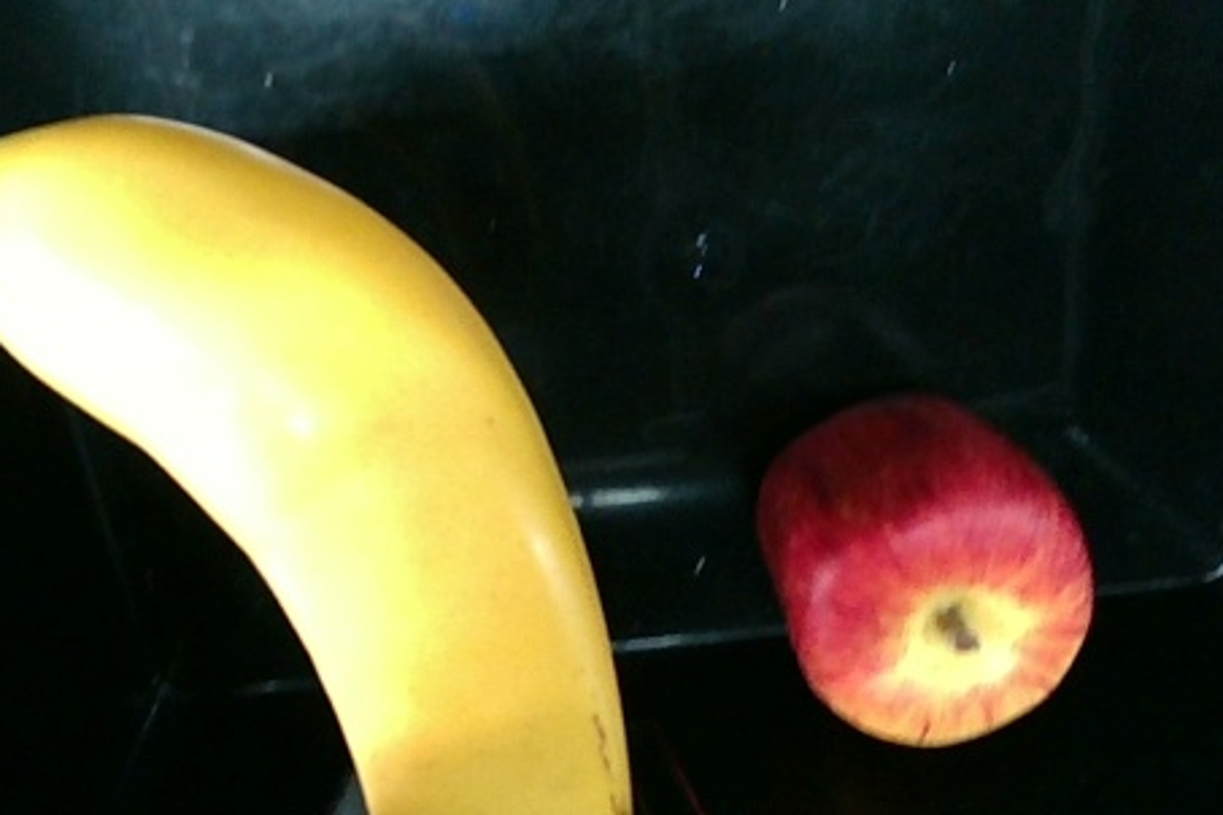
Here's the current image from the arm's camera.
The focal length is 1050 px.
Am I right that the apple at (924, 551) is wider than 2 inches?
1: No 2: Yes
-> 2
Say the depth of the apple at (924, 551).
1: 16.3 inches 2: 8.2 inches
-> 2
